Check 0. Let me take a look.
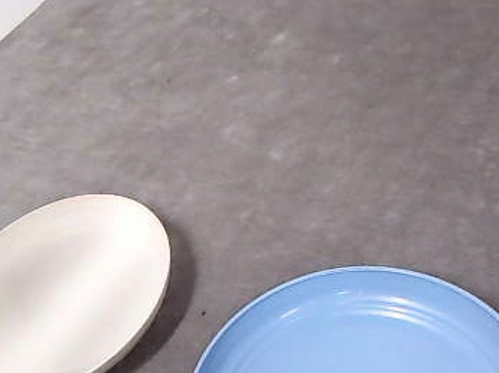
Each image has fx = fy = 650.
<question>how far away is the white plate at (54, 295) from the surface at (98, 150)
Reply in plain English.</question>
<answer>Between the surface at (98, 150) and the white plate at (54, 295), the distance is 18.2 cm.</answer>
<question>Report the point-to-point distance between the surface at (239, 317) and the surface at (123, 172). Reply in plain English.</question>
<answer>The surface at (123, 172) lies at a distance from the surface at (239, 317) of about 24.3 cm.</answer>
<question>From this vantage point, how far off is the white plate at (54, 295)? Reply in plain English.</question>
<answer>Relative to the camera, the white plate at (54, 295) sits at a depth of 51.8 cm.</answer>
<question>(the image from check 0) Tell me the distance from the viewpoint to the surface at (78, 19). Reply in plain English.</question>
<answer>Relative to the camera, the surface at (78, 19) sits at a depth of 87.1 cm.</answer>
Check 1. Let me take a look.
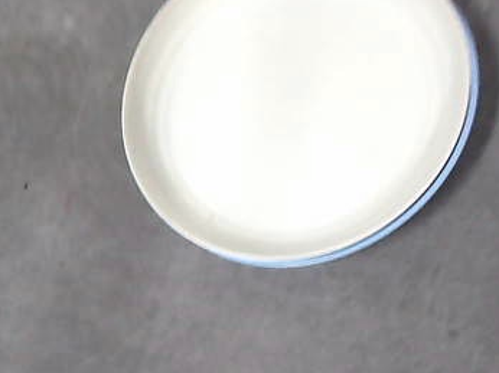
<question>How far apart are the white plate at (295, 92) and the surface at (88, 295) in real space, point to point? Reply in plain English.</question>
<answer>In the real scene, the white plate at (295, 92) and the surface at (88, 295) are separated by 19.0 cm, point to point.</answer>
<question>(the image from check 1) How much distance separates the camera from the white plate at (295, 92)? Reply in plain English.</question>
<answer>The camera sees the white plate at (295, 92) at a depth of 41.7 cm.</answer>
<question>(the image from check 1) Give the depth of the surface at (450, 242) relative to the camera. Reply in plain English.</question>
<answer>The surface at (450, 242) appears at a camera distance of 36.1 cm.</answer>
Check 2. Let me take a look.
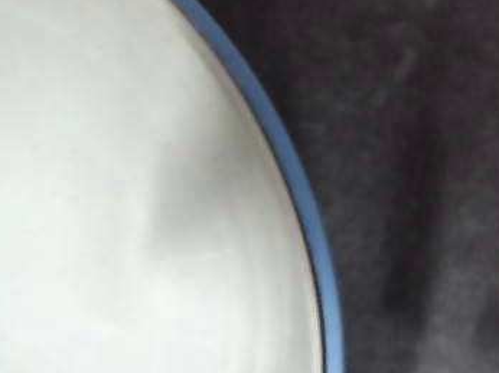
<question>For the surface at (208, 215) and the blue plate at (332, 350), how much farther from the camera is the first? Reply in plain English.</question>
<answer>The surface at (208, 215) sits deeper in the scene than the blue plate at (332, 350), by 3.3 cm.</answer>
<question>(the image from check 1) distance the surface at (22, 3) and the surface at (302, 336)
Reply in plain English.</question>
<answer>From the surface at (22, 3) to the surface at (302, 336) it is 36.0 cm.</answer>
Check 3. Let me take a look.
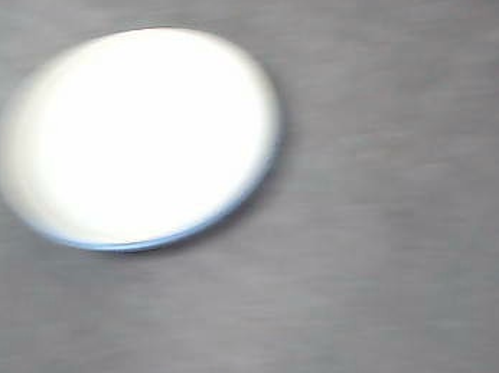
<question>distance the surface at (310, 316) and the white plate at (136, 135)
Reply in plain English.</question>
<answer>The surface at (310, 316) and the white plate at (136, 135) are 20.4 cm apart.</answer>
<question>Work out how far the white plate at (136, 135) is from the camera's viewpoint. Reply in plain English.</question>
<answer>The white plate at (136, 135) appears at a camera distance of 51.7 cm.</answer>
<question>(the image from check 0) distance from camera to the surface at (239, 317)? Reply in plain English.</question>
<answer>The distance from the camera to the surface at (239, 317) is 42.3 cm.</answer>
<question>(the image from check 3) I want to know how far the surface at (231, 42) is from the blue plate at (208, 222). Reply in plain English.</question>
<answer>As the crow flies, the surface at (231, 42) to the blue plate at (208, 222) is 19.5 cm.</answer>
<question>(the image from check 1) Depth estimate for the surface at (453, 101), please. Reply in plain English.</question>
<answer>In camera coordinates, the surface at (453, 101) has a depth of 37.3 cm.</answer>
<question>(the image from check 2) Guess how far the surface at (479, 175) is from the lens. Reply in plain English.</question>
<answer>In camera coordinates, the surface at (479, 175) has a depth of 13.4 cm.</answer>
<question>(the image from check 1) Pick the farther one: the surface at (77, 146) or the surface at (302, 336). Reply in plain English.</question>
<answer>Comparing the surface at (77, 146) with the surface at (302, 336), the object at greater depth is the surface at (77, 146).</answer>
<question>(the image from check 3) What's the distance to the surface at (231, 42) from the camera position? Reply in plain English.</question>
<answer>Looking through the camera, the surface at (231, 42) is about 58.4 cm away.</answer>
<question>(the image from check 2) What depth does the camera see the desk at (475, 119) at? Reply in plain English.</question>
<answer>The depth at the desk at (475, 119) is 13.3 cm.</answer>
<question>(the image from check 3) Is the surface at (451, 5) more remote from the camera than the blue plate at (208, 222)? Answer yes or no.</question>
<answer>Yes</answer>
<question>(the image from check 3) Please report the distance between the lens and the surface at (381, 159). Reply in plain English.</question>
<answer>The camera's distance to the surface at (381, 159) comes out to 48.8 cm.</answer>
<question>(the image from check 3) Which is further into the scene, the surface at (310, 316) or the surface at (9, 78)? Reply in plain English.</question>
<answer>Between the surface at (9, 78) and the surface at (310, 316), the one that lies farther from the camera is the surface at (9, 78).</answer>
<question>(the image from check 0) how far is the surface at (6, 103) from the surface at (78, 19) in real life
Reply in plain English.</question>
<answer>As the crow flies, the surface at (78, 19) to the surface at (6, 103) is 17.2 cm.</answer>
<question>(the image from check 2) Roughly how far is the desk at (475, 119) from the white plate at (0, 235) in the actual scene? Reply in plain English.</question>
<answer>Measured in 3D, the distance from the desk at (475, 119) to the white plate at (0, 235) is 12.3 cm.</answer>
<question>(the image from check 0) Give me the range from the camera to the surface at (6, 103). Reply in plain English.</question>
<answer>The depth of the surface at (6, 103) is 76.7 cm.</answer>
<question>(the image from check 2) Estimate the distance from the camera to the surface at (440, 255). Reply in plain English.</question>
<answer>The camera's distance to the surface at (440, 255) comes out to 13.9 cm.</answer>
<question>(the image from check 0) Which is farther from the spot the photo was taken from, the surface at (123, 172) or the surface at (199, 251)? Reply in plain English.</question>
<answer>Of the surface at (123, 172) and the surface at (199, 251), the one sitting further away is the surface at (123, 172).</answer>
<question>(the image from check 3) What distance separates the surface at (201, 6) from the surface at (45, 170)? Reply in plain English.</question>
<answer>Going straight from the surface at (201, 6) to the surface at (45, 170) covers 22.2 cm.</answer>
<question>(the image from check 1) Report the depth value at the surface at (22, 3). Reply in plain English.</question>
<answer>From where the picture was taken, the surface at (22, 3) is about 53.6 cm away.</answer>
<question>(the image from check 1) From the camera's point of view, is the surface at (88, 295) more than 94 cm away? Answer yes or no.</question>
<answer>No</answer>
